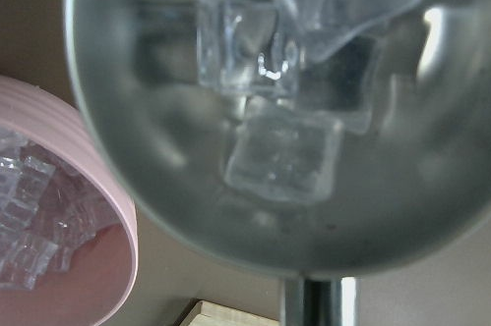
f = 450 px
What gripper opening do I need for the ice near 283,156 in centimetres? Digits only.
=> 2.9
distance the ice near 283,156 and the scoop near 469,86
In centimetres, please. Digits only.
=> 6.9
